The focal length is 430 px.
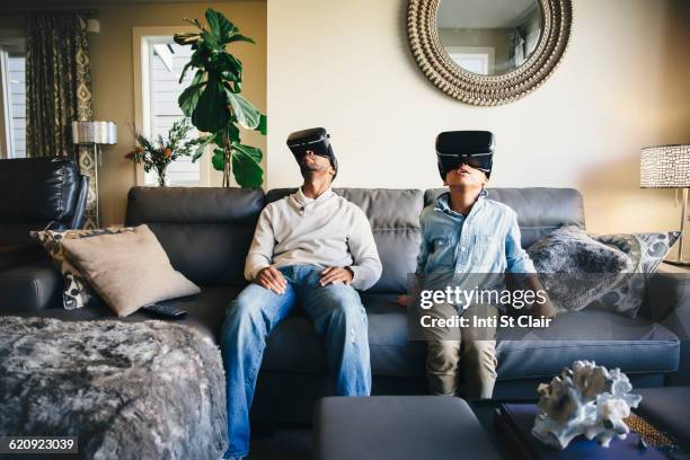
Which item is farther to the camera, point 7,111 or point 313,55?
point 7,111

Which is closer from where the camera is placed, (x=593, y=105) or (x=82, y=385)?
(x=82, y=385)

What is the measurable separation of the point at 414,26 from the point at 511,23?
0.51 metres

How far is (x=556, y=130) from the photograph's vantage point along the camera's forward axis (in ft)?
7.57

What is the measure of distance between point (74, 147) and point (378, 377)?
422 centimetres

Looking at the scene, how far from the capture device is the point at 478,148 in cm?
148

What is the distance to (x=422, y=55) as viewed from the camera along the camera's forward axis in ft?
7.30

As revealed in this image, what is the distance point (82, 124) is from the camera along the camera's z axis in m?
3.96

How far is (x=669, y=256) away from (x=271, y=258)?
6.44ft

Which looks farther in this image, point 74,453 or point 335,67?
point 335,67

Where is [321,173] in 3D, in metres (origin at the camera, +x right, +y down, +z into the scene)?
(-0.10, -0.24, 1.83)

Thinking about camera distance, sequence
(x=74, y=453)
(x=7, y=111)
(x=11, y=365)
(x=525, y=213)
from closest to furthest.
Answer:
(x=74, y=453), (x=11, y=365), (x=525, y=213), (x=7, y=111)

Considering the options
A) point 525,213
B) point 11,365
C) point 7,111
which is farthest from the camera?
point 7,111

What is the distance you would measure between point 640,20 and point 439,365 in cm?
215

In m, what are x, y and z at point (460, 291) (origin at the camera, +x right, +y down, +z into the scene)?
(0.39, 0.21, 1.47)

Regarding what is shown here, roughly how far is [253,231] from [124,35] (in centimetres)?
354

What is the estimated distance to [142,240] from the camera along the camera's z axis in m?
1.73

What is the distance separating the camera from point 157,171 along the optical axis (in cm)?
416

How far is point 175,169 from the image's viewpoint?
4.64 metres

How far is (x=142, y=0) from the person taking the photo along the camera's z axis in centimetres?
424

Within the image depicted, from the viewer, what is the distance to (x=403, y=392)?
57.7 inches

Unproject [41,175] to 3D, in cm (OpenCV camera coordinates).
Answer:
(-146, -26, 207)

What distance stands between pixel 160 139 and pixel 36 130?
1328 mm
